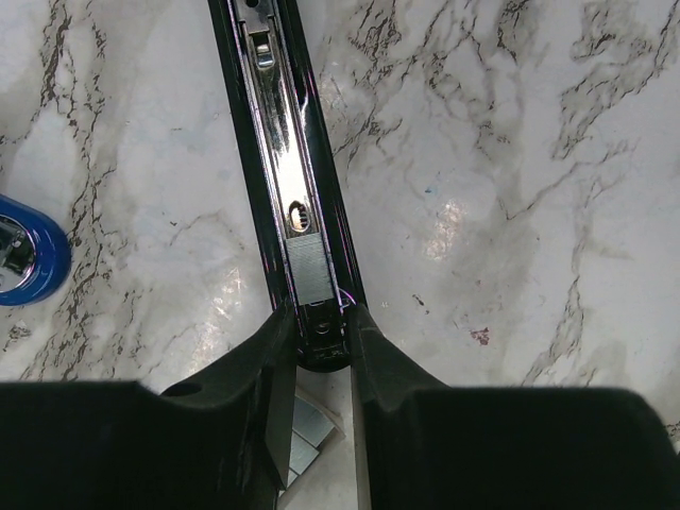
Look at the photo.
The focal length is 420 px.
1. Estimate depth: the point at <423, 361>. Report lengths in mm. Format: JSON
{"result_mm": 173}
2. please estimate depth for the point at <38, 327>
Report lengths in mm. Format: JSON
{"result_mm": 159}
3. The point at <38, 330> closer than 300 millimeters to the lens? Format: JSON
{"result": true}
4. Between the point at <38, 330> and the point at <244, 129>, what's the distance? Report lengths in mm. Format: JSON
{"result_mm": 112}
